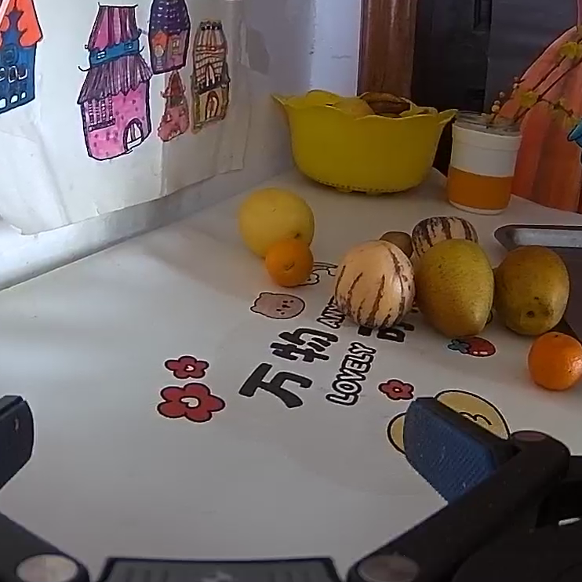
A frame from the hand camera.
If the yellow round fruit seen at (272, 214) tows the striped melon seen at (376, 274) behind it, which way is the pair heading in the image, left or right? left
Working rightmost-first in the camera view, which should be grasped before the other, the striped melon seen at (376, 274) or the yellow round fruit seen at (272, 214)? the striped melon
